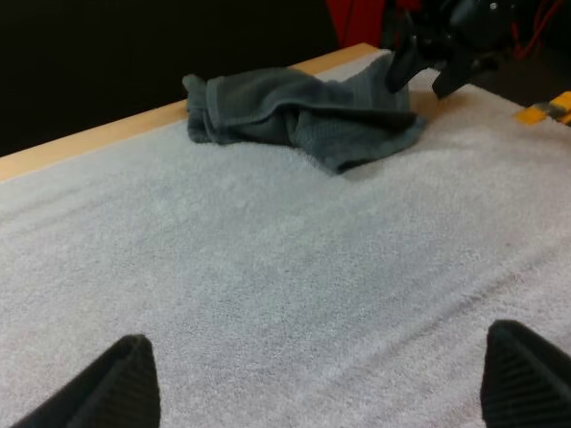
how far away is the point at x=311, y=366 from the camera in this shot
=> 444 millimeters
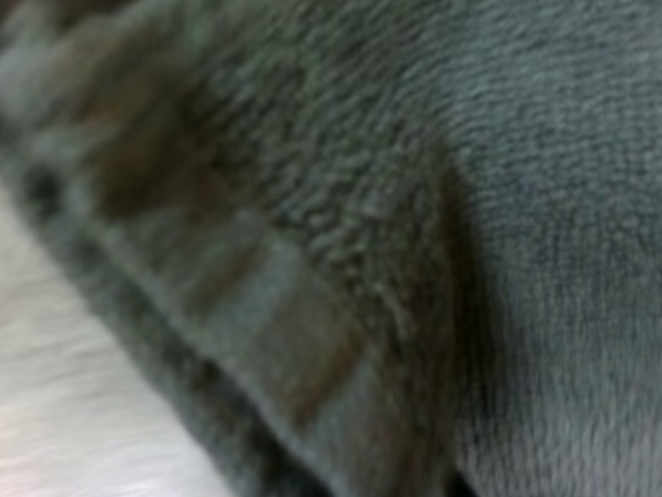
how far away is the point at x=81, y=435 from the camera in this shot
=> 136 millimeters
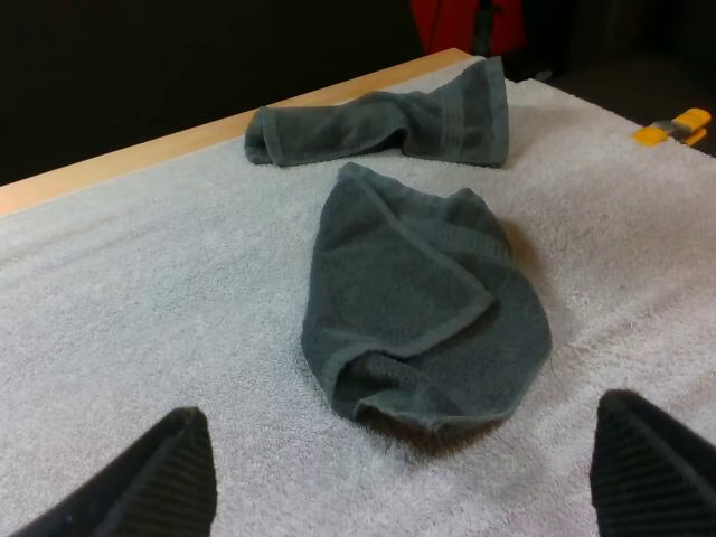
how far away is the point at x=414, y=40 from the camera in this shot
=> 1233 millimeters
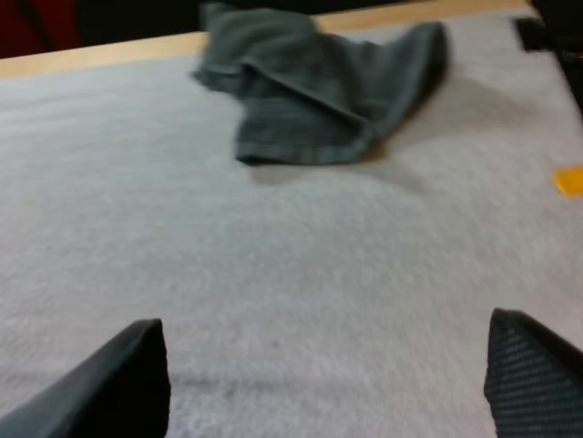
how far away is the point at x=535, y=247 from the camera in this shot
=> 420 millimeters
